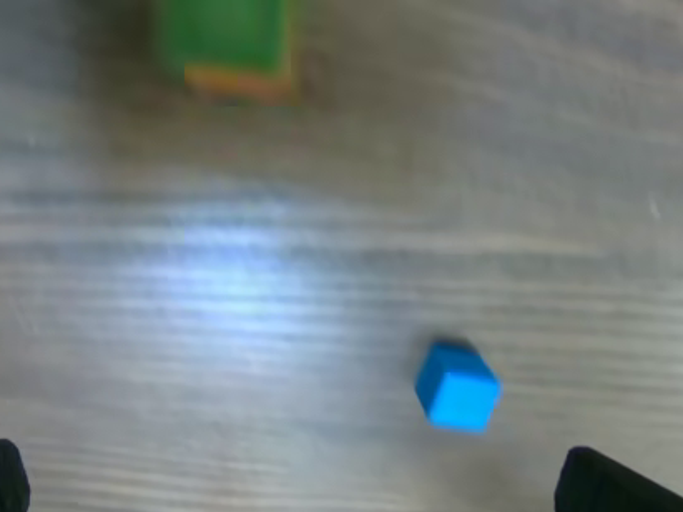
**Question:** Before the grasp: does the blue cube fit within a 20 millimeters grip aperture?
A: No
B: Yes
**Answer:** A

